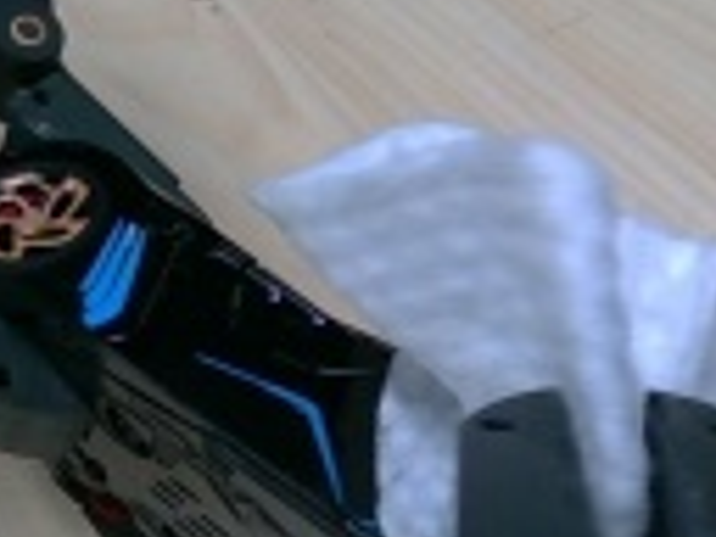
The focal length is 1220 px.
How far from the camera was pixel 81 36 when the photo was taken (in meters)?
0.33

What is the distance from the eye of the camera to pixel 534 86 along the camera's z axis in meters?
0.29

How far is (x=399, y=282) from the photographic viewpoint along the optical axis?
11.6 cm

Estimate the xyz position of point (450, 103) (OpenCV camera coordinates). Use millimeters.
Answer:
(22, -38, 287)

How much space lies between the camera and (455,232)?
0.11m

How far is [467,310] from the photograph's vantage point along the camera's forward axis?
4.42 inches

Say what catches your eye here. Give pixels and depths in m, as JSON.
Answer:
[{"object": "white wipe", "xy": [528, 276], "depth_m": 0.106}]

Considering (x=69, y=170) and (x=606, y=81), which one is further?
(x=606, y=81)

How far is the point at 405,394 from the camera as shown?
125 mm

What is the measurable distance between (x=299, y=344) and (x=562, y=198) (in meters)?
0.05

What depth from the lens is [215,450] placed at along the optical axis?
0.456ft

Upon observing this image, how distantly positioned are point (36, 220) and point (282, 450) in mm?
53

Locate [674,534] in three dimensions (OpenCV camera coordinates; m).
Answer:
(0.023, 0.019, 0.085)

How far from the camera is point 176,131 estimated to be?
0.949 feet

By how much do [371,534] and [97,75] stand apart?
0.22 m

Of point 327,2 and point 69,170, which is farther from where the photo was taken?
point 327,2

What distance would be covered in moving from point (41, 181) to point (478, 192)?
3.15 inches

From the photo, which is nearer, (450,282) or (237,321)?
(450,282)
